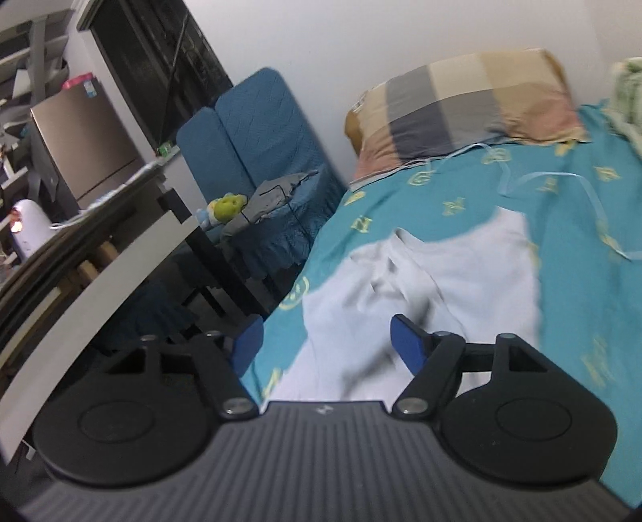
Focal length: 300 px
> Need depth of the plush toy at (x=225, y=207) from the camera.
1177 mm
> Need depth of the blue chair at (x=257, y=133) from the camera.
1250 mm
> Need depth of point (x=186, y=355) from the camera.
78 mm
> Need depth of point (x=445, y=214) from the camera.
524 mm
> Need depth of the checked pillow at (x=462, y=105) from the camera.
715 mm
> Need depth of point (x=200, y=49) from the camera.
1202 mm
